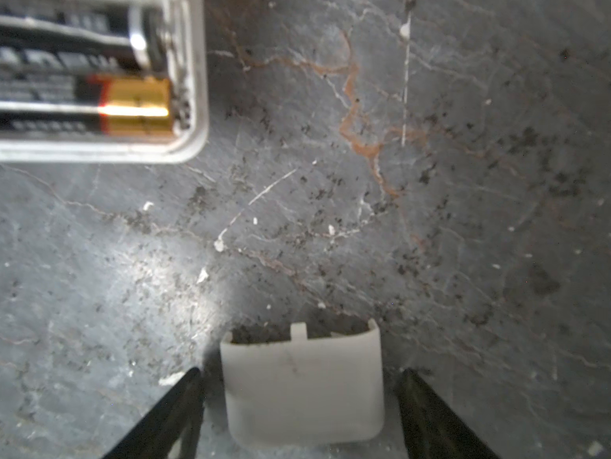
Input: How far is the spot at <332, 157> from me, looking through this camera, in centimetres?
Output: 9.3
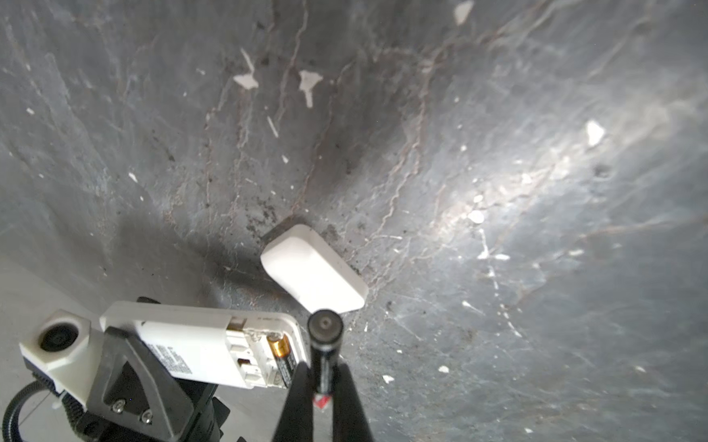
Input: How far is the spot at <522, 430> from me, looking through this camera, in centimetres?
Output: 19.0
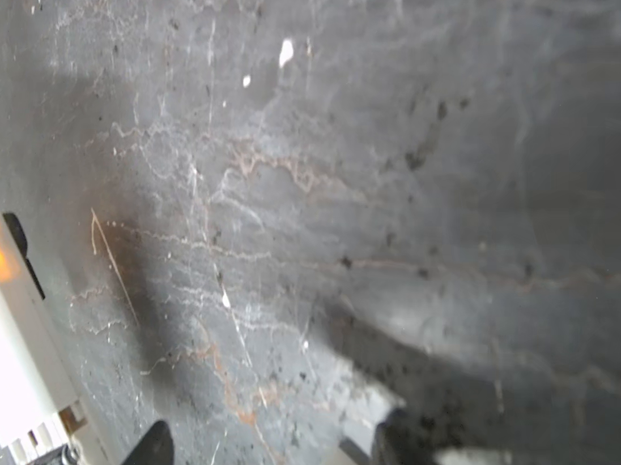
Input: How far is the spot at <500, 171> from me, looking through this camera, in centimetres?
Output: 7.3
